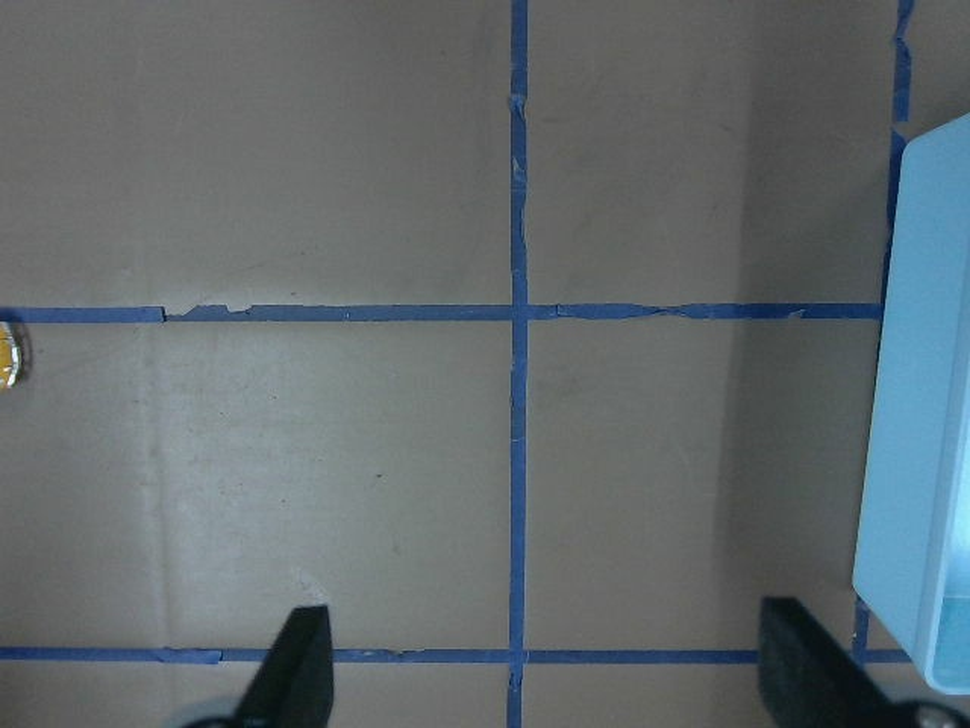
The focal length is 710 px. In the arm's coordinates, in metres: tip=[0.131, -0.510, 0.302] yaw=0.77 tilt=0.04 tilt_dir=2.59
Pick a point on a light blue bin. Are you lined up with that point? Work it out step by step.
Light blue bin: pixel (914, 524)
Where the gripper would land: (512, 418)
Offset right in the picture ≈ 0.226 m
Offset up in the picture ≈ -0.056 m
Picture right, in the arm's axes = (cos(yaw), sin(yaw)) = (cos(0.77), sin(0.77)) = (0.718, 0.696)
Picture up, in the arm's axes = (-sin(yaw), cos(yaw)) = (-0.696, 0.718)
Move = offset right × picture right + offset up × picture up = 0.226 × (0.718, 0.696) + (-0.056) × (-0.696, 0.718) = (0.201, 0.117) m
Goal = tip + move = (0.131, -0.510) + (0.201, 0.117) = (0.332, -0.393) m
Length of the move = √(0.201² + 0.117²) = 0.233 m
Lined up (within 0.02 m)? 0.233 ≥ 0.02, so no
